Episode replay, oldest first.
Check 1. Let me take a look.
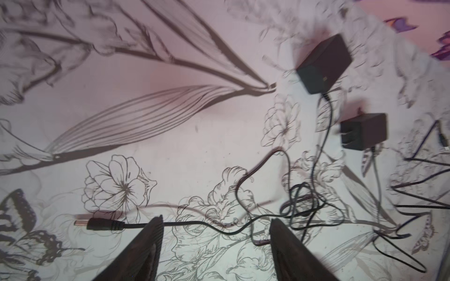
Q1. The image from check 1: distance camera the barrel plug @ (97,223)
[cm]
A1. 12.9cm, roughly.

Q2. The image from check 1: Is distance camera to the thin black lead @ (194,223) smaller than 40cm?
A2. Yes.

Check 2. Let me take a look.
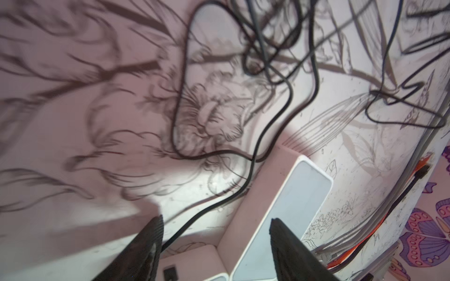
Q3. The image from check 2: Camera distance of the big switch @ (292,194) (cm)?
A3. Looks like 11.6cm.

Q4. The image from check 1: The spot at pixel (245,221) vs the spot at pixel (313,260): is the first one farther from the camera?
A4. Yes.

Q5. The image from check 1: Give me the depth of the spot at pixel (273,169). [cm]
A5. About 18.3cm from the camera.

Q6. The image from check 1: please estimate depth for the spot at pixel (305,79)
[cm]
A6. 17.6cm, roughly.

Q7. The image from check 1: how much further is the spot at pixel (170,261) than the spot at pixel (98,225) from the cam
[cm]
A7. by 2.4cm

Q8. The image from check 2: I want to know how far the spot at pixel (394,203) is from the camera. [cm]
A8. Roughly 34.5cm.

